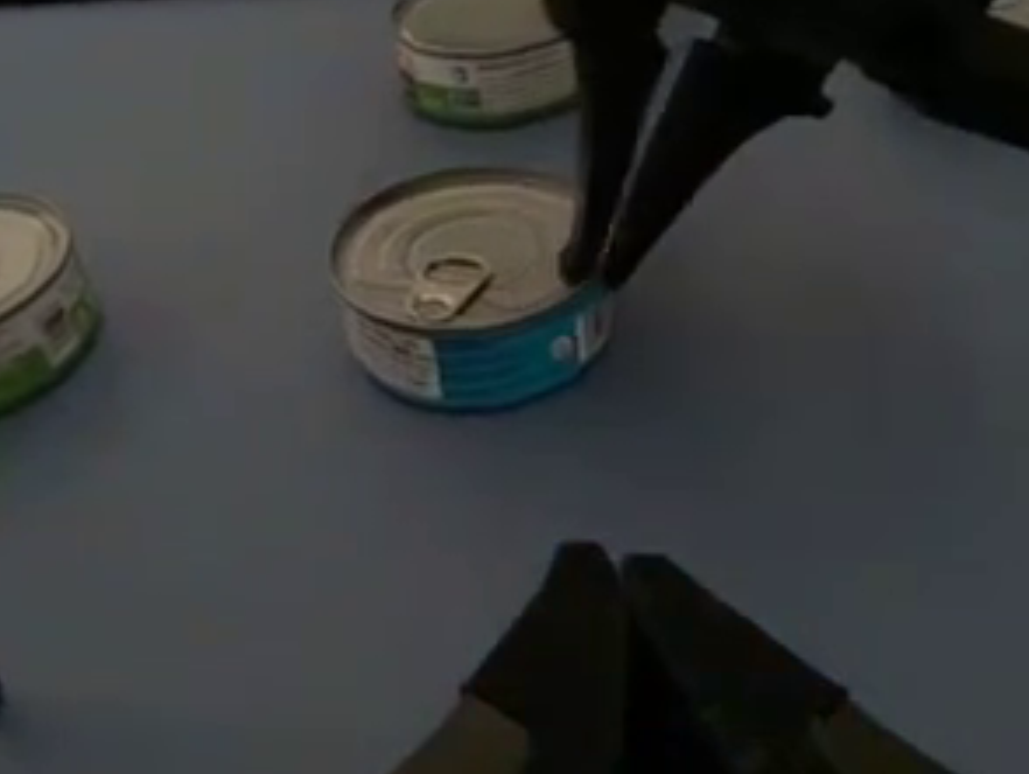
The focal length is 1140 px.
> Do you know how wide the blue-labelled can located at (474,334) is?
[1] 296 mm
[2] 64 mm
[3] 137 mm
2
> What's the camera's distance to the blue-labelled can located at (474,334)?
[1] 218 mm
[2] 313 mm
2
